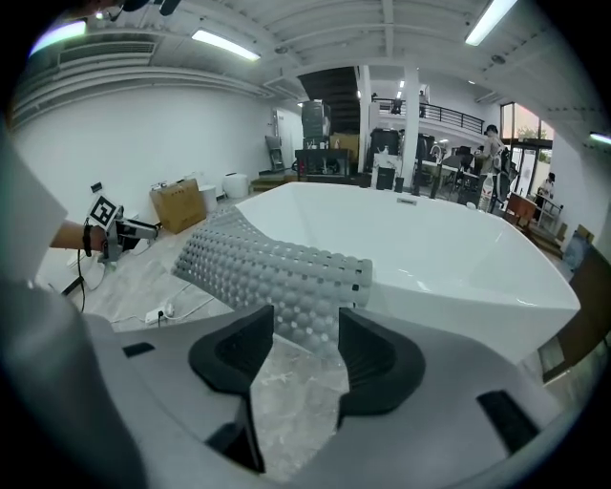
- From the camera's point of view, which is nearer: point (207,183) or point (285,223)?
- point (285,223)
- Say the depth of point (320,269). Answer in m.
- 0.242 metres
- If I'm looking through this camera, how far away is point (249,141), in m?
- 3.237 metres
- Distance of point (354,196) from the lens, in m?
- 0.792 metres
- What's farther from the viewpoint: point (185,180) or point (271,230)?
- point (185,180)
